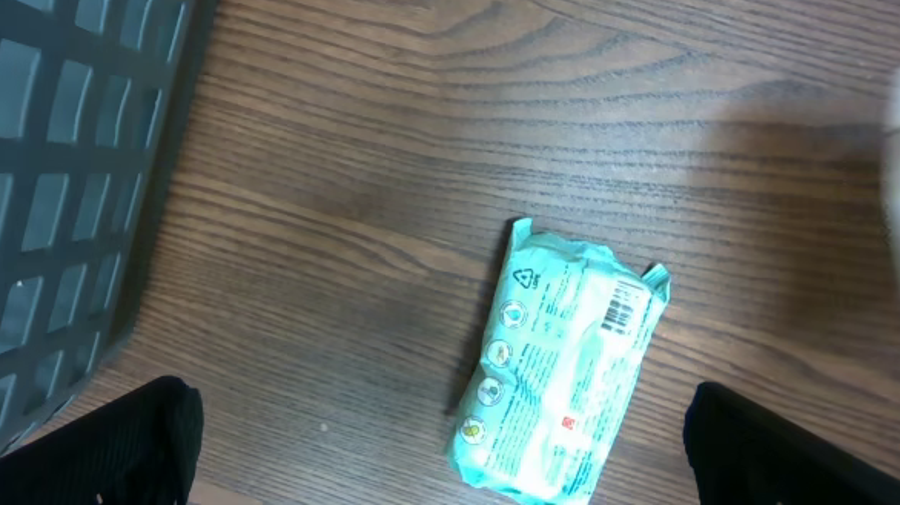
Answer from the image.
Operator: Is my end effector aligned on the teal packet @ <576, 312> inside 5 centimetres?
Robot: no
Operator: From the fingertips, how far forward (along the gripper axis) is the teal packet @ <576, 312>? Report lengths in cm.
Robot: about 11.5 centimetres
